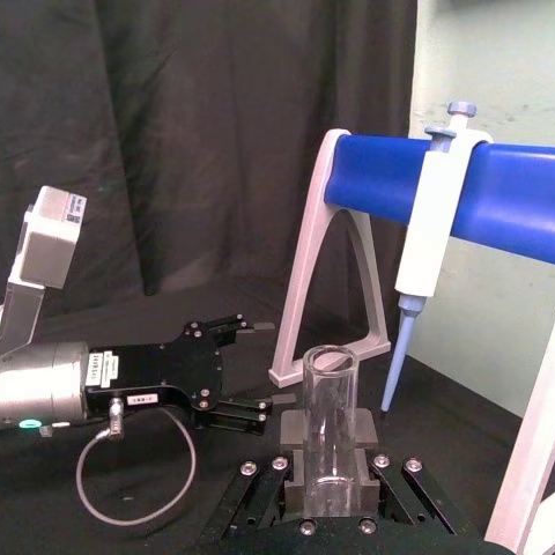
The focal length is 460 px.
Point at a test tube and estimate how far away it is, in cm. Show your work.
Position in the image: (330, 364)
Edge pixels: (306, 431), (354, 431)
Span in the image = 354 - 306 = 48 px
True span: about 1.5 cm
Distance from the camera = focal length * true span / span in the image = 460 * 1.5 / 48 = 14.4 cm
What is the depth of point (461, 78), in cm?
73.8
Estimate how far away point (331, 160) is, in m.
0.455
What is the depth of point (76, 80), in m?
0.590
